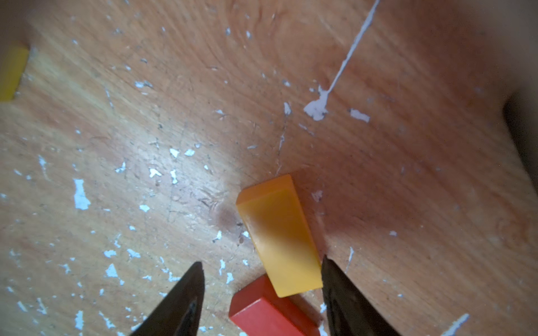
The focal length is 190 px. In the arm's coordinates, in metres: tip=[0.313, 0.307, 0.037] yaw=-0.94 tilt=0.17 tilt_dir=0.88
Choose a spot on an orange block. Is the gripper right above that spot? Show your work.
Orange block: pixel (279, 235)
Where the gripper would land: (265, 262)
Error right in the image ≈ 0.007 m
Error up in the image ≈ 0.017 m
Image right, in the arm's axes = (cos(yaw), sin(yaw)) = (cos(-0.94), sin(-0.94)) = (0.590, -0.808)
Image up, in the arm's axes = (-sin(yaw), cos(yaw)) = (0.808, 0.590)
Move = error right * image right + error up * image up = 0.007 * (0.590, -0.808) + 0.017 * (0.808, 0.590) = (0.018, 0.004) m
Target = tip + move = (0.313, 0.307) + (0.018, 0.004) = (0.331, 0.311) m
Length of the move = sqrt(0.018^2 + 0.004^2) = 0.018 m
Lined up (within 0.02 m)? 0.018 < 0.02, so yes
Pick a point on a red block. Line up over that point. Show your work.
Red block: pixel (262, 311)
Where the gripper would land: (265, 262)
Error right in the image ≈ -0.001 m
Error up in the image ≈ -0.034 m
Image right, in the arm's axes = (cos(yaw), sin(yaw)) = (cos(-0.94), sin(-0.94)) = (0.590, -0.808)
Image up, in the arm's axes = (-sin(yaw), cos(yaw)) = (0.808, 0.590)
Move = error right * image right + error up * image up = -0.001 * (0.590, -0.808) + (-0.034) * (0.808, 0.590) = (-0.028, -0.019) m
Target = tip + move = (0.313, 0.307) + (-0.028, -0.019) = (0.285, 0.288) m
Length of the move = sqrt((-0.028)^2 + (-0.019)^2) = 0.034 m
Lined up before the move (within 0.02 m)? 0.034 >= 0.02, so no
